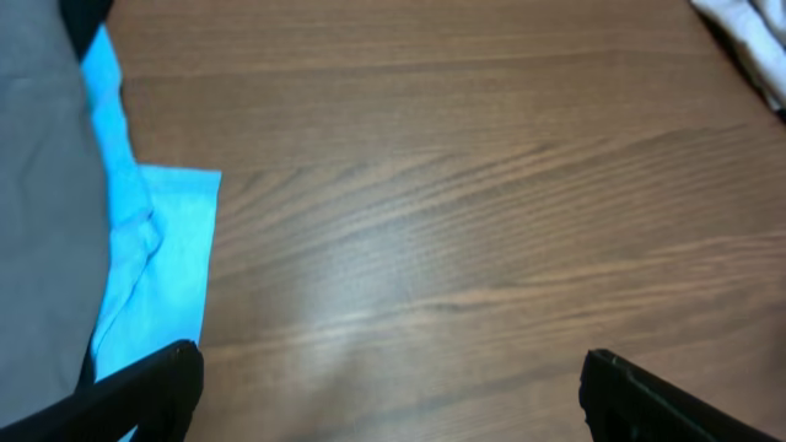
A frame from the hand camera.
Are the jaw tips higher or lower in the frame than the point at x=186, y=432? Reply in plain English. The jaw tips are higher in the frame.
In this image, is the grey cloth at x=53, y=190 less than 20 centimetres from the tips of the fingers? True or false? false
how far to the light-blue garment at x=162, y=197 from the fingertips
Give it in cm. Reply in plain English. The straight-line distance between the gripper tips and the light-blue garment is 26.0 centimetres.
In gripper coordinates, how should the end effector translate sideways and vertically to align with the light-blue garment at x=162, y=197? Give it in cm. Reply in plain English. The sideways and vertical offset from the gripper's axis to the light-blue garment at x=162, y=197 is 16.8 centimetres to the left and 3.8 centimetres down.
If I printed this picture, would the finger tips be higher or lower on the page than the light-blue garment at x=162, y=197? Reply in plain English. In the picture, the finger tips appear lower than the light-blue garment at x=162, y=197.
